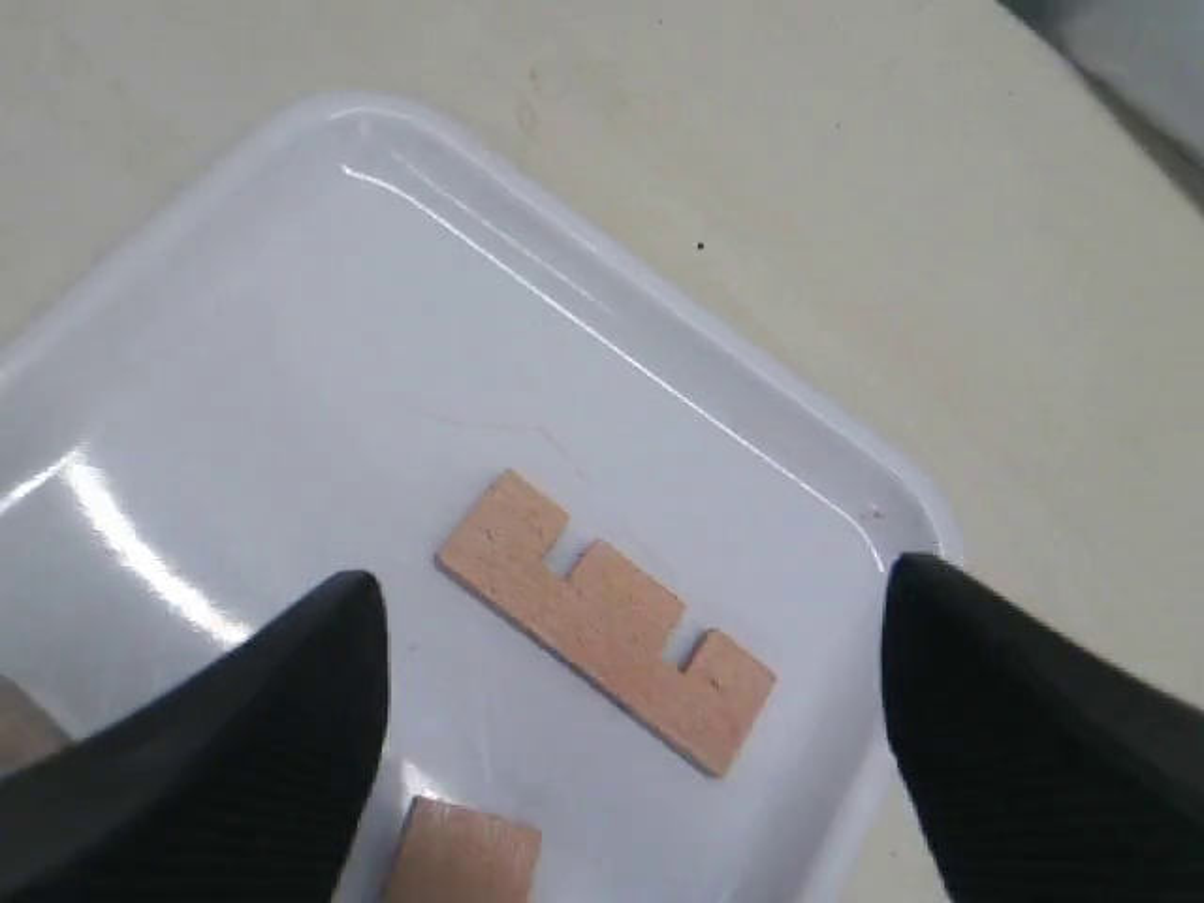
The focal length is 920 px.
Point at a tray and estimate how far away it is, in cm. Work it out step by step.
Pixel: (365, 324)
Edges: (75, 291), (847, 860)
Span in pixels = sqrt((847 - 75)^2 + (860 - 291)^2) = 959 px
True span: about 20.6 cm
Depth = focal length * true span / span in pixels = 920 * 20.6 / 959 = 19.8 cm
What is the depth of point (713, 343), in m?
0.235
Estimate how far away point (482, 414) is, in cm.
21.8
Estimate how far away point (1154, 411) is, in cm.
29.0
